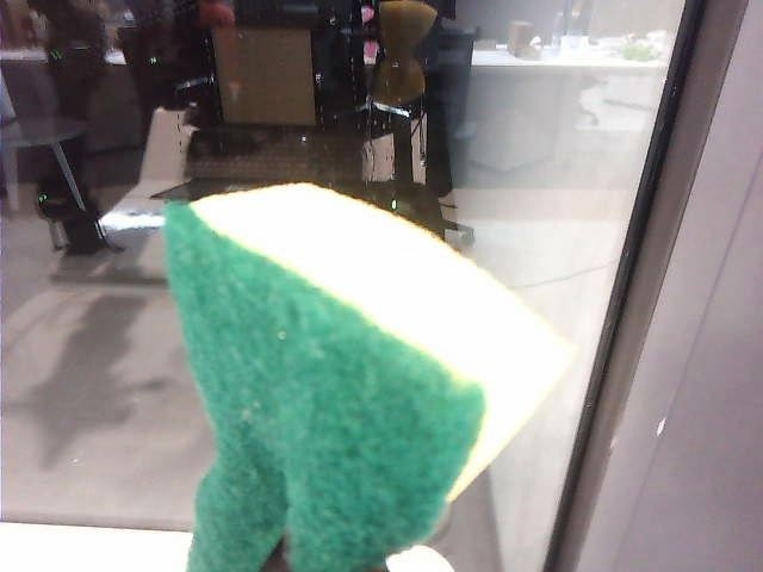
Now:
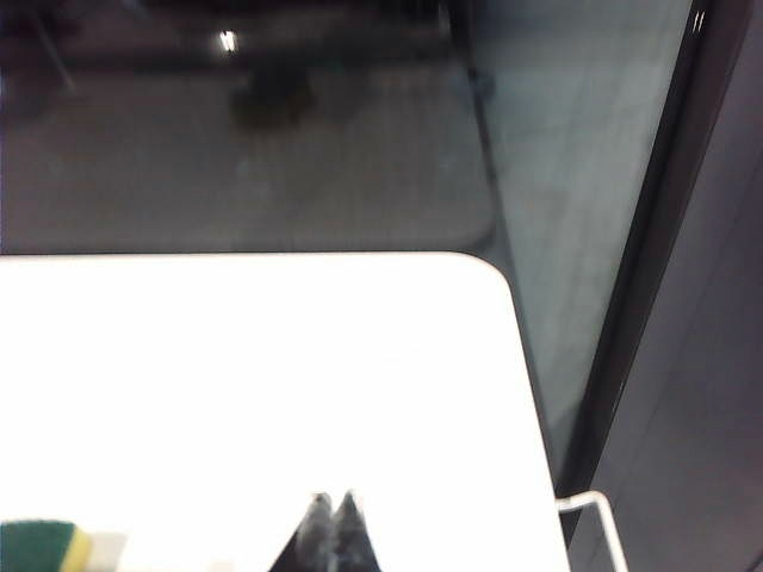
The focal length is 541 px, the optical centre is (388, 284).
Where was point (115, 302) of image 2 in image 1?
out of view
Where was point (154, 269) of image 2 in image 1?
[182, 552]
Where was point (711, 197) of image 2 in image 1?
[596, 543]
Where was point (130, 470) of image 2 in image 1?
out of view
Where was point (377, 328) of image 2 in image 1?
out of view
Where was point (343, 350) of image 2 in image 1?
out of view
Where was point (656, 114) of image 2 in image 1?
[562, 464]
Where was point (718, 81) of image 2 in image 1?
[594, 478]
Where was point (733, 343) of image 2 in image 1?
out of view
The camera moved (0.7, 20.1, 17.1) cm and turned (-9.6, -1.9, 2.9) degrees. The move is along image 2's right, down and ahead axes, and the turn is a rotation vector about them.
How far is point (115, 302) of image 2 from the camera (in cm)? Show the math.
Match in image 1: out of view, so can't triangulate
Depth by eye ≈ 40.8 cm
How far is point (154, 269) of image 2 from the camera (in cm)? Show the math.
Match in image 1: (182, 552)
Lens distortion: small
With the camera's turn undone = (182, 552) rotated by (9.6, 1.9, -2.9) degrees = (225, 453)
Shift in y = 453 − 269 = 184 px
Pixels from centre = 453 − 284 = 169 px
Depth = (focal length × move down − pixels from centre × move ahead) ÷ shift = (541 × 20.1 − 169 × 17.1) ÷ 184 = (10874.1 − 2889.9) ÷ 184 = 7984.2 ÷ 184 = 43.4 cm
